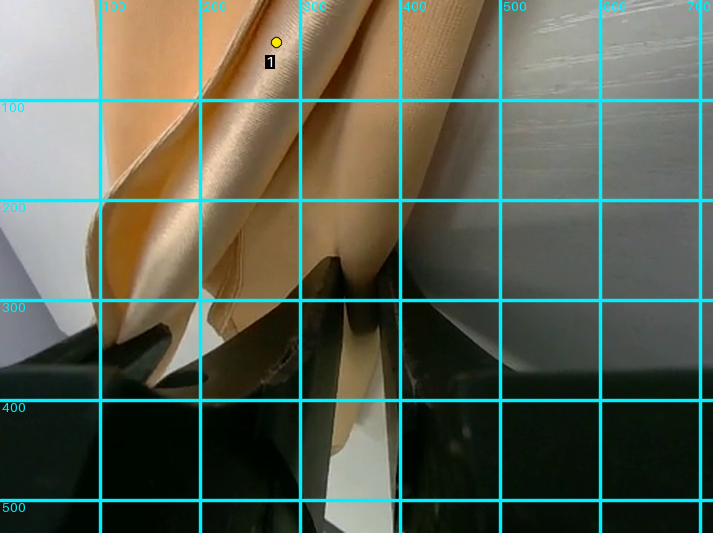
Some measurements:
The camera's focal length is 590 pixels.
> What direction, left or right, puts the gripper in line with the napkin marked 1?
left
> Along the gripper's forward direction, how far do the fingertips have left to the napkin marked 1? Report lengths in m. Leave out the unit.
0.014
